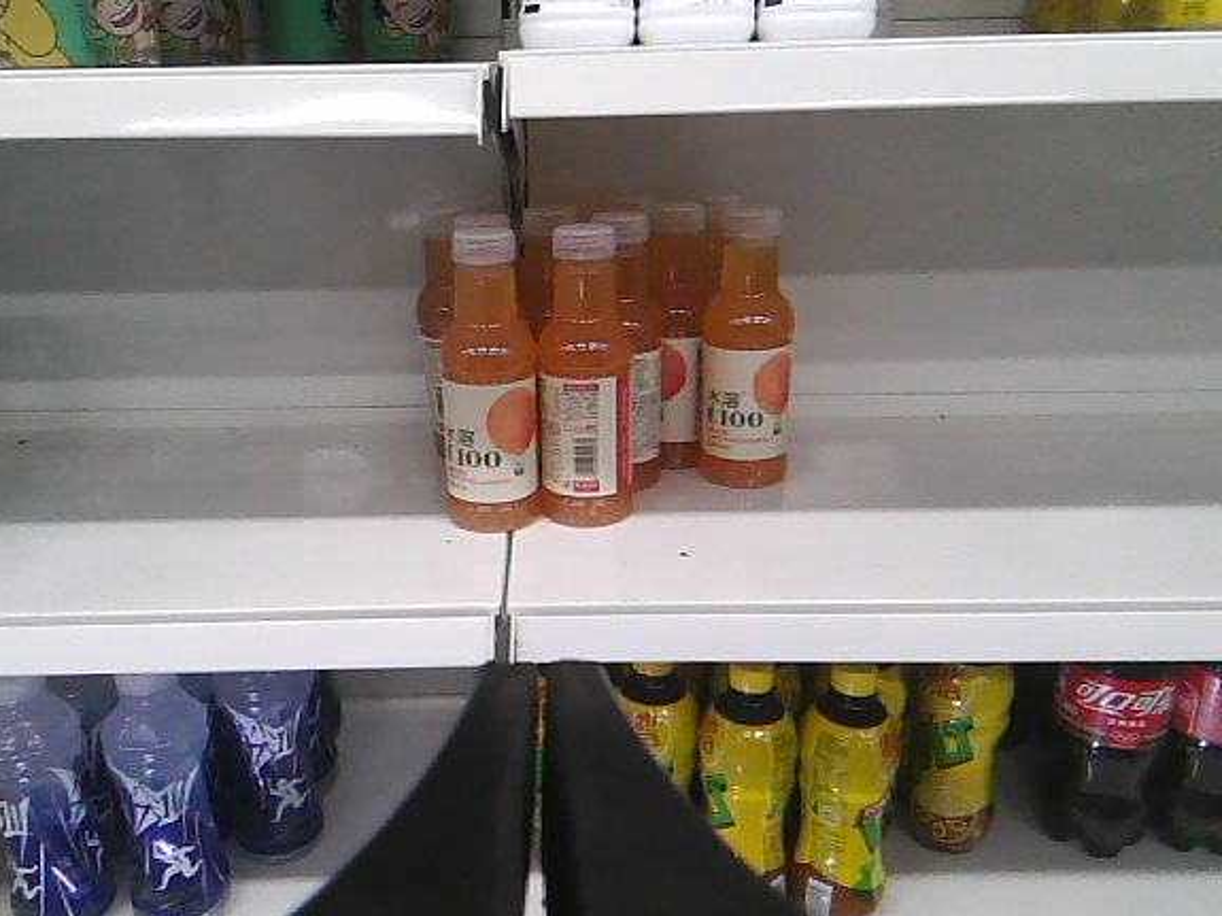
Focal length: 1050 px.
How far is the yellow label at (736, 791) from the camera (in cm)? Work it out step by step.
True span ≈ 6.0 cm
Opposite edges: (703, 790), (790, 795)
Span in the image = √((790 − 703)² + (795 − 790)²) = 87 px
Depth = focal length × true span ÷ span in the image = 1050 × 6.0 ÷ 87 = 72.4 cm
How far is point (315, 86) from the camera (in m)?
0.493
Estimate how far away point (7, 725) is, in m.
0.718
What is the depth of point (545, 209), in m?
0.752
